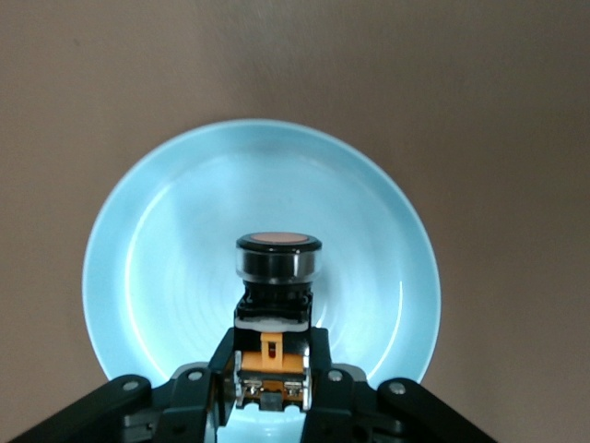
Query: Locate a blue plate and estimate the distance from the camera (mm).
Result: (166, 258), 198 millimeters
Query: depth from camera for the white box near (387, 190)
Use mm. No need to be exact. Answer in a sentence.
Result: I can't spot any white box.
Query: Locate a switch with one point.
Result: (276, 277)
